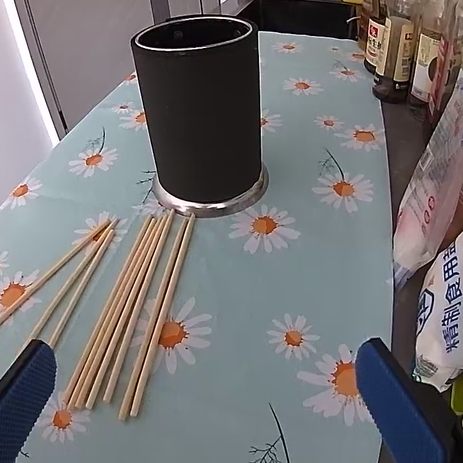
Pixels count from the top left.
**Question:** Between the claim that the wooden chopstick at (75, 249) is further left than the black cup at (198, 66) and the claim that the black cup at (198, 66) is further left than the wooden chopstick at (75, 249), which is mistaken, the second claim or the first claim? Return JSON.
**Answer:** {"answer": "the second claim"}

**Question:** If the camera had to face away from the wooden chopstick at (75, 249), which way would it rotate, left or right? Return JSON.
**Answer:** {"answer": "right"}

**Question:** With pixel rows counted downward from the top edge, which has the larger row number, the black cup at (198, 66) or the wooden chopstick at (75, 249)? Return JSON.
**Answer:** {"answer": "the wooden chopstick"}

